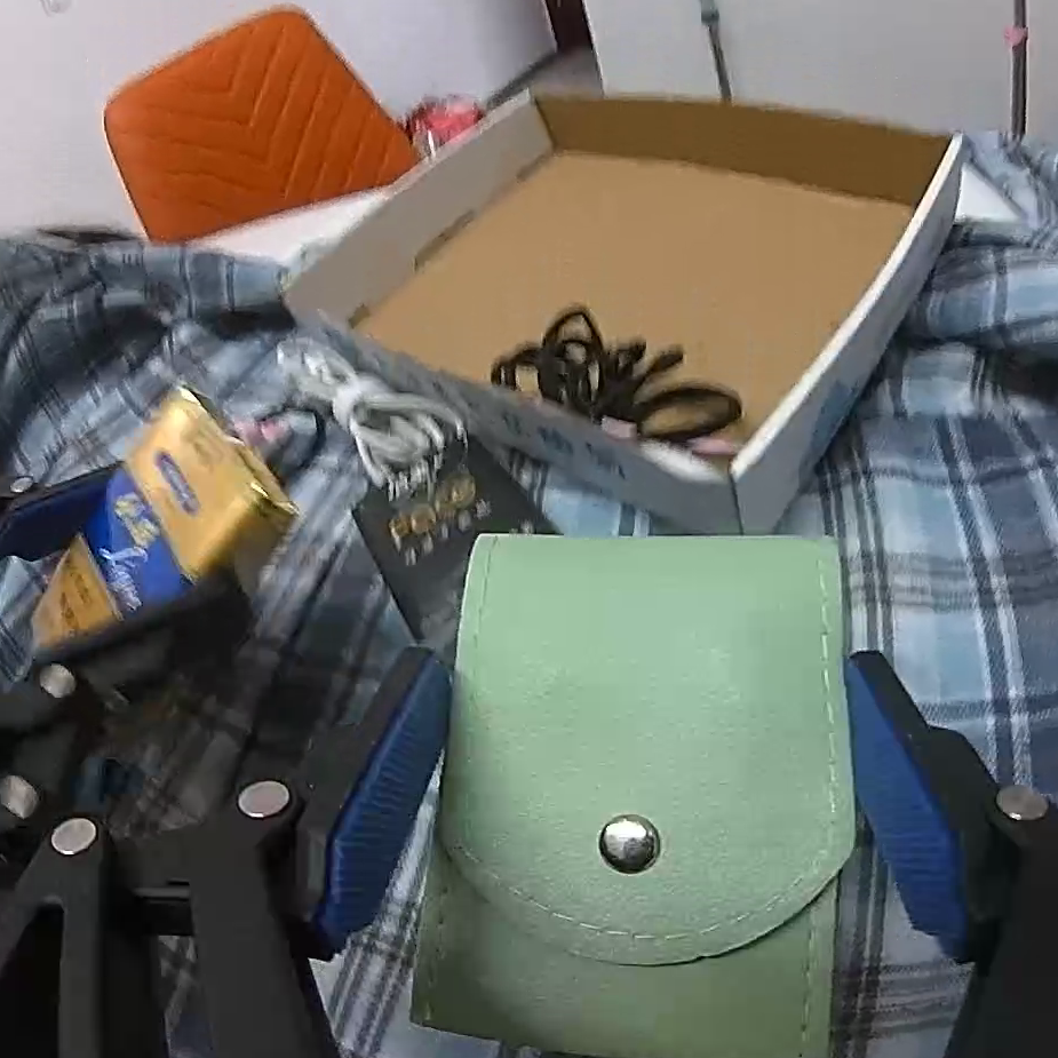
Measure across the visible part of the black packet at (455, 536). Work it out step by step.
Actual size ~ 4.7 cm
Endpoints: (390, 592), (517, 484)
Size in the image = sqrt((517 - 390)**2 + (592 - 484)**2) = 167 px
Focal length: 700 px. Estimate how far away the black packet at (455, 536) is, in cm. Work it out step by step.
Depth = focal length * actual size / size in the image = 700 * 4.7 / 167 = 19.7 cm
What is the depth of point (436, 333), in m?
0.294
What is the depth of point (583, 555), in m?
0.130
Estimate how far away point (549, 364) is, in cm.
22.5
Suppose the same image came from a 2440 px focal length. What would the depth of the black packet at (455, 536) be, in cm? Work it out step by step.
Depth = focal length * actual size / size in the image = 2440 * 4.7 / 167 = 68.7 cm
